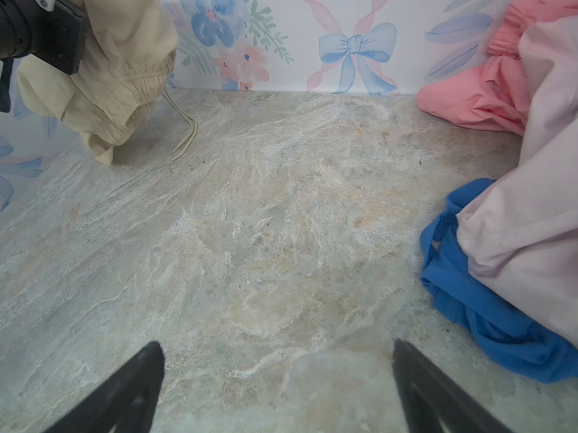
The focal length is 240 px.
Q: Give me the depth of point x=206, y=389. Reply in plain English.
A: Maybe 0.28 m.
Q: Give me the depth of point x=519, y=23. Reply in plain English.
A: Maybe 0.35 m.
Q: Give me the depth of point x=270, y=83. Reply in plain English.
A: Maybe 0.58 m.
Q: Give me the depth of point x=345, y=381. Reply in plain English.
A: Maybe 0.26 m.
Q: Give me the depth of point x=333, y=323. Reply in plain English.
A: Maybe 0.29 m.
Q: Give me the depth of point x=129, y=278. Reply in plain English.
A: Maybe 0.37 m.
